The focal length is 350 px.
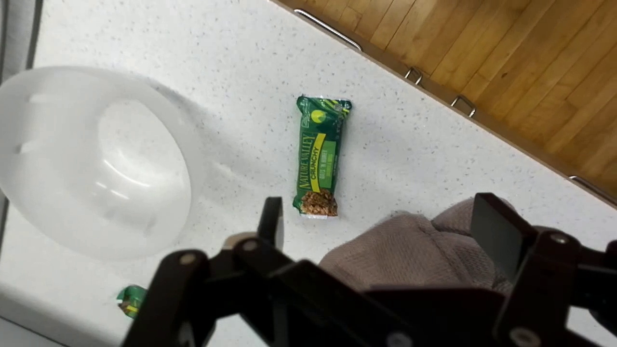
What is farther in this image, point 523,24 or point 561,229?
point 523,24

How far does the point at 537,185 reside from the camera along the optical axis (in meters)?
0.367

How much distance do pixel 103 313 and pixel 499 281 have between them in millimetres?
548

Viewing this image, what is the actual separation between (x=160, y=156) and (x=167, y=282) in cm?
33.9

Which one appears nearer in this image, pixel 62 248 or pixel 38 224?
pixel 38 224

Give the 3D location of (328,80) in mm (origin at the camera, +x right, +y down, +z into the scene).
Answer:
(17, -94, 353)

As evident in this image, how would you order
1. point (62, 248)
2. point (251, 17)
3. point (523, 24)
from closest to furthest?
1. point (251, 17)
2. point (62, 248)
3. point (523, 24)

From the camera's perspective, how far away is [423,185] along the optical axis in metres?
0.383

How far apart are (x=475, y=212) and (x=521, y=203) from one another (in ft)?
0.866

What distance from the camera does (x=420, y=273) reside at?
1.203ft

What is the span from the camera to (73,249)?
38.7 centimetres

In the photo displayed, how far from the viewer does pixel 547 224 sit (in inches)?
15.09

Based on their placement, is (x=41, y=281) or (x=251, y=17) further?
(x=41, y=281)

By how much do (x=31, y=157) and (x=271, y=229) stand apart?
15.14 inches

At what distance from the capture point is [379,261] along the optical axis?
385mm

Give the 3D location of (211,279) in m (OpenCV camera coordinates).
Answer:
(-0.031, 0.033, 0.110)

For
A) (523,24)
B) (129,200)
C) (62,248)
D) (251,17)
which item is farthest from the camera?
(523,24)

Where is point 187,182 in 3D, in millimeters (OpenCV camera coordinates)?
(-140, 9, 401)

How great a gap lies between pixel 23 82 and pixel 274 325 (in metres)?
0.356

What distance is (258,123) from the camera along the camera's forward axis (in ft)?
1.246

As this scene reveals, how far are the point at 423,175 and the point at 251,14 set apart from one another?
0.781 feet

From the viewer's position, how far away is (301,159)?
1.217 feet

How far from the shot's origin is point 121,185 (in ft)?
1.384
